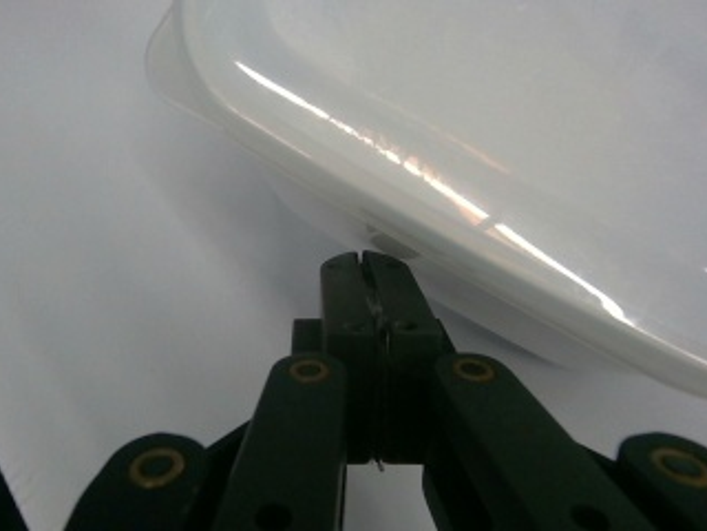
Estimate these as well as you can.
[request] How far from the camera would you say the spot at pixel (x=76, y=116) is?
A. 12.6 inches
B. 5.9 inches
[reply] B. 5.9 inches
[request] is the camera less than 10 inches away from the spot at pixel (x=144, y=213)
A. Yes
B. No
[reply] A. Yes
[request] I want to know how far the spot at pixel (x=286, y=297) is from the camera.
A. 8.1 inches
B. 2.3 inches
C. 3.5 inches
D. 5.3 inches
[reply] D. 5.3 inches
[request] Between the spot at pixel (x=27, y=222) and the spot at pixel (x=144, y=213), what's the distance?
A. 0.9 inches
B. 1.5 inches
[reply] B. 1.5 inches
